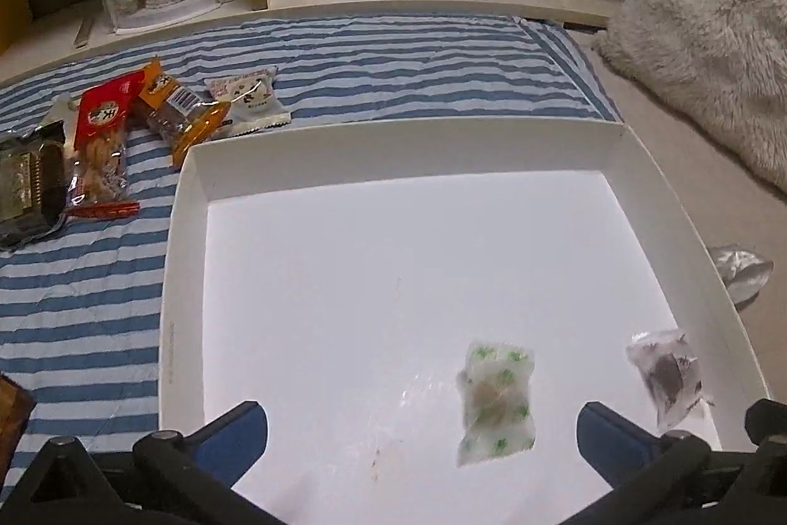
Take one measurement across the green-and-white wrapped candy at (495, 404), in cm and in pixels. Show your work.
True size ≈ 6.2 cm
Opposite edges: (495, 343), (496, 458)
Size in the image = √((496 - 495)² + (458 - 343)²) = 115 px
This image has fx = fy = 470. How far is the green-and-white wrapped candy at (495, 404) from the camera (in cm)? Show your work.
Distance = focal length × true size / size in the image = 470 × 6.2 / 115 = 25.3 cm
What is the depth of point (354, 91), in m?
0.37
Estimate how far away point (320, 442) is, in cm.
23.2
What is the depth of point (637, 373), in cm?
27.3
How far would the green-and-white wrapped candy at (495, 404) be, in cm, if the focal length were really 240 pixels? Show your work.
Distance = focal length × true size / size in the image = 240 × 6.2 / 115 = 12.9 cm
